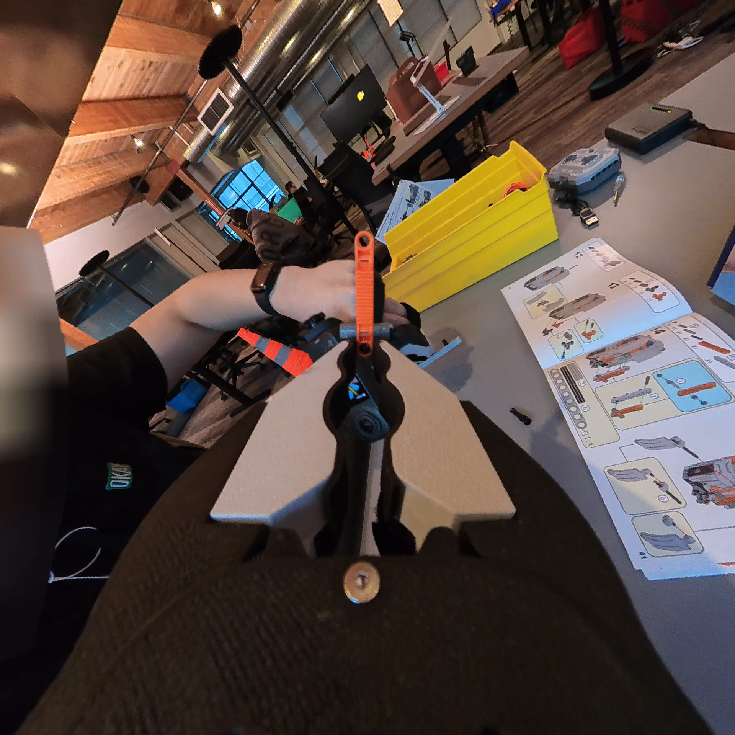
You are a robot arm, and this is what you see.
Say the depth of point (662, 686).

The depth is 4.3 centimeters.

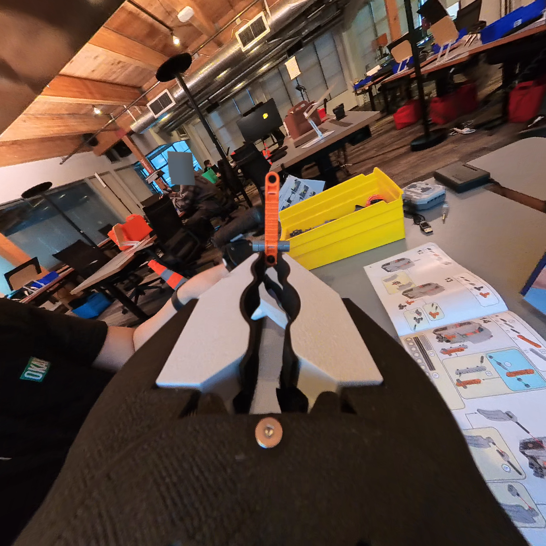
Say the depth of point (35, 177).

The depth is 482.7 centimeters.

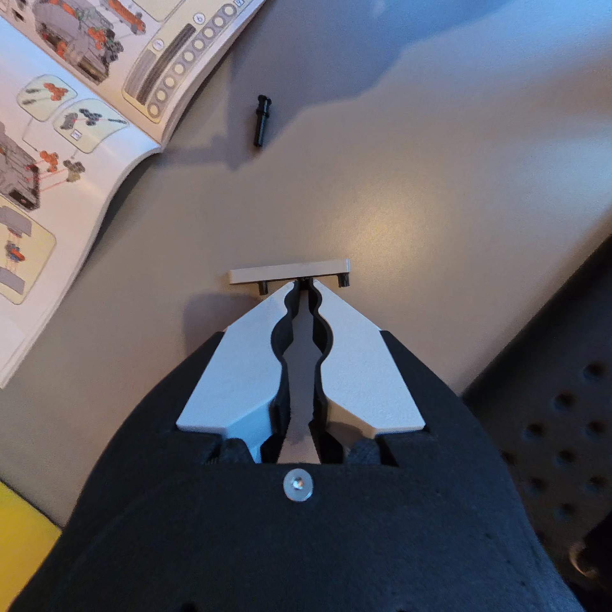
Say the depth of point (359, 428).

The depth is 6.5 centimeters.

